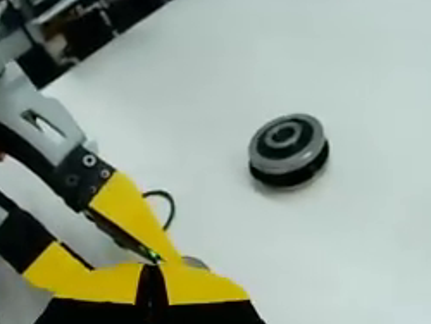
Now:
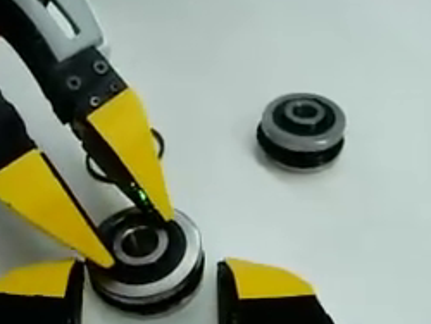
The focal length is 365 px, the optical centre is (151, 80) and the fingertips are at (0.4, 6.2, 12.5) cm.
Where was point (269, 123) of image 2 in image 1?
[255, 155]
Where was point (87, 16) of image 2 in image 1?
[68, 121]
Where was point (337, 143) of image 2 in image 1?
[321, 152]
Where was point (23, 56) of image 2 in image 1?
[28, 165]
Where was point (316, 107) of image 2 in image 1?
[293, 127]
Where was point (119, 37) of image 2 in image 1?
[119, 112]
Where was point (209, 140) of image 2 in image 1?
[210, 182]
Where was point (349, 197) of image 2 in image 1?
[341, 196]
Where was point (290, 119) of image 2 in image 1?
[271, 147]
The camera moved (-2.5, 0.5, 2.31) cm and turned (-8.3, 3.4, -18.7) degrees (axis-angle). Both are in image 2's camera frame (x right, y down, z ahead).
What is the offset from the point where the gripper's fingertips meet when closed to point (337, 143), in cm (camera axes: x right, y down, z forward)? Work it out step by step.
Same point in image 1: (321, 152)
Lens distortion: too large to triangulate
Depth by eye: about 15.0 cm
Right of the camera: about 8.5 cm
Down from the camera: about 2.9 cm
From the fingertips = (right, down, depth) - fingertips = (8.5, 2.9, 15.0) - (0.4, 6.2, 12.5) = (8.1, -3.3, 2.5) cm
Would the fingertips close on that exact spot? no
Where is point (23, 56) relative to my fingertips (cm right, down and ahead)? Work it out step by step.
Same point in image 1: (28, 165)
Lens distortion: too large to triangulate
Depth by eye: about 13.6 cm
Right of the camera: about -5.0 cm
Down from the camera: about -0.9 cm
From the fingertips = (right, down, depth) - fingertips = (-5.0, -0.9, 13.6) - (0.4, 6.2, 12.5) = (-5.4, -7.1, 1.1) cm
Would the fingertips close on that exact spot? no
